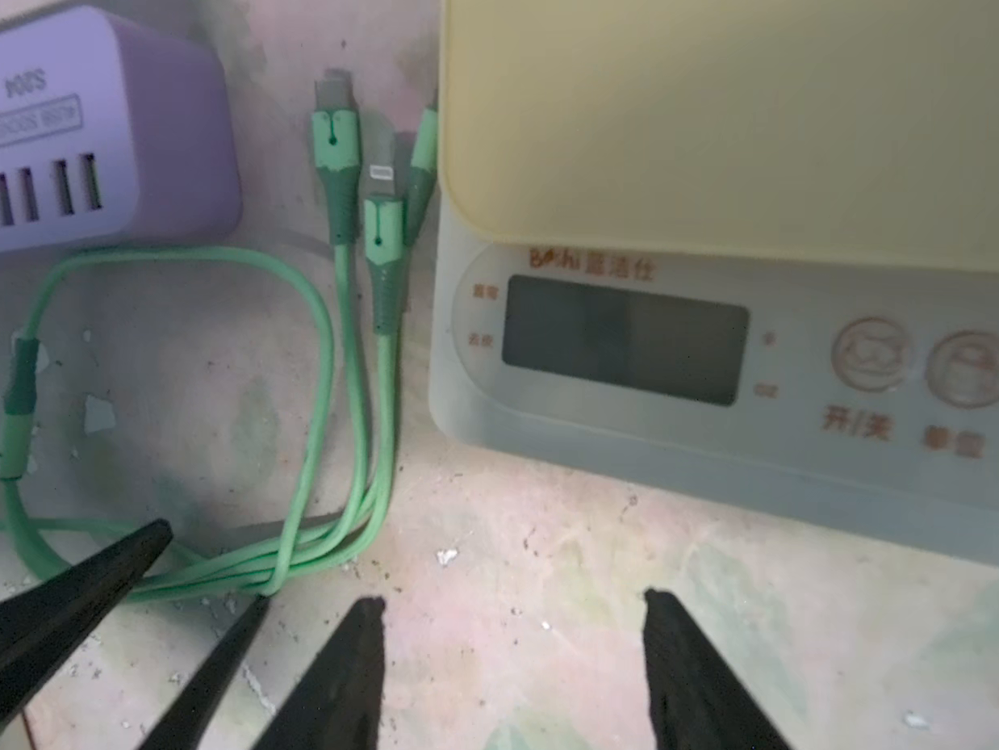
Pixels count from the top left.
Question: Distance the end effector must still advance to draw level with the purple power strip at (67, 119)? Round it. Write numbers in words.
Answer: eight centimetres

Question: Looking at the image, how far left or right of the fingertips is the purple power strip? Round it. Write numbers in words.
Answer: left eleven centimetres

